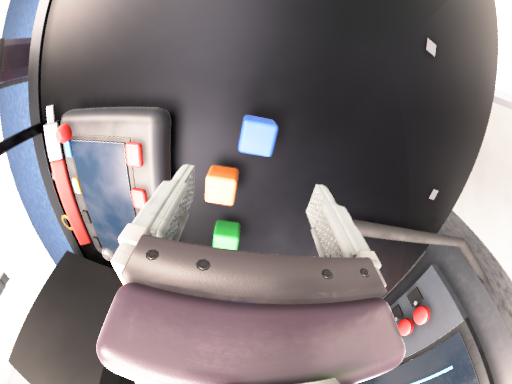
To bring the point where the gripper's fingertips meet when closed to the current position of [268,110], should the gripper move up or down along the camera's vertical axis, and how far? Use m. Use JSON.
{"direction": "up", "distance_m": 0.100}

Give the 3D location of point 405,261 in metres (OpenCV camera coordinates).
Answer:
(0.425, 0.198, 0.415)

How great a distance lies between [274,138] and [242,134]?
0.036 m

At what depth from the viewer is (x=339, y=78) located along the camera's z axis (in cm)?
20.5

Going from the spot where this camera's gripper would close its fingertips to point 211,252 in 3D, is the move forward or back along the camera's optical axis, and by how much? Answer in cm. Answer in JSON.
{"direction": "back", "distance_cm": 9.0}

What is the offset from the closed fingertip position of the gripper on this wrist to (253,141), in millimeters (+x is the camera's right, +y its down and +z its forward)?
(-1, -54, 56)

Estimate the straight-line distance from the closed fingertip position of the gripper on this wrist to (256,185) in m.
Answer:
0.130

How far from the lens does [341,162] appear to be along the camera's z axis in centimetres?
26.6

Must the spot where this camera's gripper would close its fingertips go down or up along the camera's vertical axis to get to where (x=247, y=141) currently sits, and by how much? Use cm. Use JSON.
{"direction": "up", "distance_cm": 5.4}

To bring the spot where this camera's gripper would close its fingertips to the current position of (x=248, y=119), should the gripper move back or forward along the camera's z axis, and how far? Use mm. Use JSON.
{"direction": "forward", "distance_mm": 46}

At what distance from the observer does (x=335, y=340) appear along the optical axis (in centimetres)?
4.0

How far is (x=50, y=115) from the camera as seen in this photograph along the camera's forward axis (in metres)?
0.180

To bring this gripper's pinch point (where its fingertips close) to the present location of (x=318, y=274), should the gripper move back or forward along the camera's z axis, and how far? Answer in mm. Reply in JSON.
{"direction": "back", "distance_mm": 91}

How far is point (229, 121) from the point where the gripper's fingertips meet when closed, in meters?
0.124

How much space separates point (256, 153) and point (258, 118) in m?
0.042

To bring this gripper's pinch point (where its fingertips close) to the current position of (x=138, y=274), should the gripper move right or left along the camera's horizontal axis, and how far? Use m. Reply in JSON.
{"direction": "left", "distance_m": 0.034}

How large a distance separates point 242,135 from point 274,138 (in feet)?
0.116

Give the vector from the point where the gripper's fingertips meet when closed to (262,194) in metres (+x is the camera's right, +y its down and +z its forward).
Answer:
(0.011, 0.005, 0.138)

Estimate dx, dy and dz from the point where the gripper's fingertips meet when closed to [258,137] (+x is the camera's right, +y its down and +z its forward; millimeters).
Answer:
(4, -58, 54)

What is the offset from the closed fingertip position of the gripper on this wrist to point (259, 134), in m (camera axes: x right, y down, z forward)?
(0.005, -0.061, 0.052)
